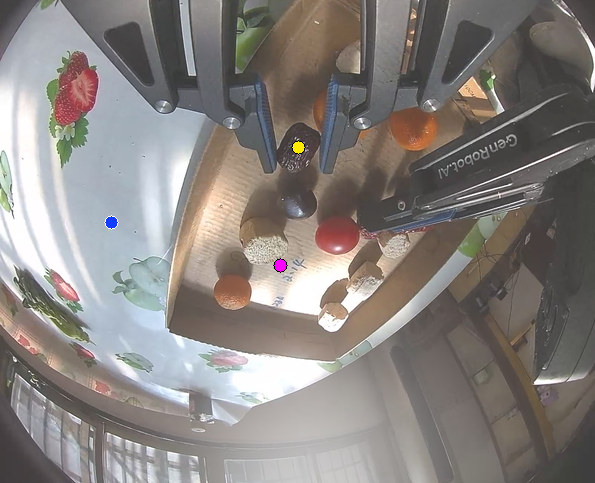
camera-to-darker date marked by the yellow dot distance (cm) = 10.9
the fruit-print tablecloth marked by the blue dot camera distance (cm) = 14.3
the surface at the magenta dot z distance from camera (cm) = 19.0
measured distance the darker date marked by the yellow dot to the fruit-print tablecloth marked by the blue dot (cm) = 16.6
